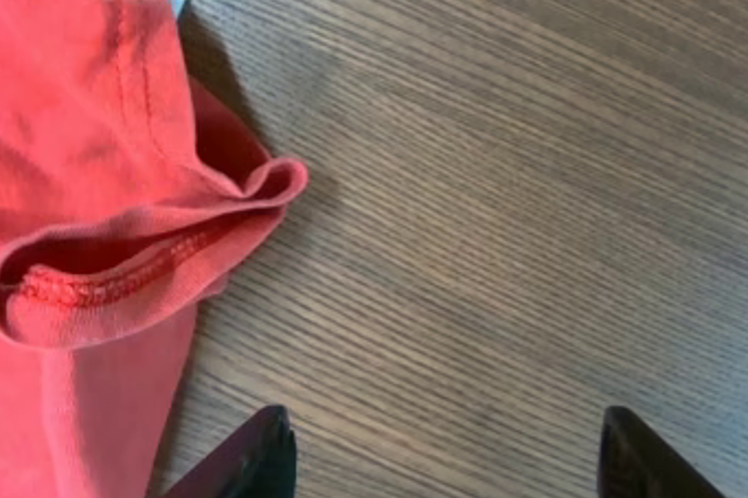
Q1. Give me the fingertip distance to the red shirt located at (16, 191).
A1. 14.2 cm

